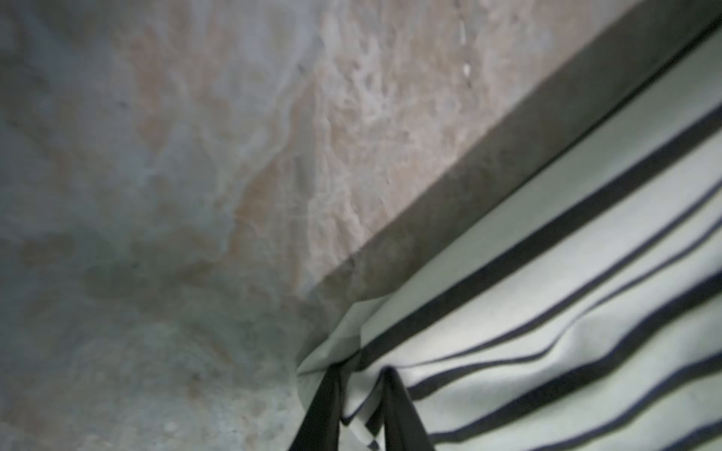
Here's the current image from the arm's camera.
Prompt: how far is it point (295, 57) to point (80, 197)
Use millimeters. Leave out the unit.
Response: 71

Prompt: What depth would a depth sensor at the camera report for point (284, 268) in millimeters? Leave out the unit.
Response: 84

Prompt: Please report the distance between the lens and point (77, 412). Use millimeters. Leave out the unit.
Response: 95

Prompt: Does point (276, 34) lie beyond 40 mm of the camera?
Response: Yes.

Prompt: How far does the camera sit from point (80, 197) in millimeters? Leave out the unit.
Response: 72

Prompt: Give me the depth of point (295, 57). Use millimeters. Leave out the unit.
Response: 66

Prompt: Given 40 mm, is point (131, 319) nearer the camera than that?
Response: No.

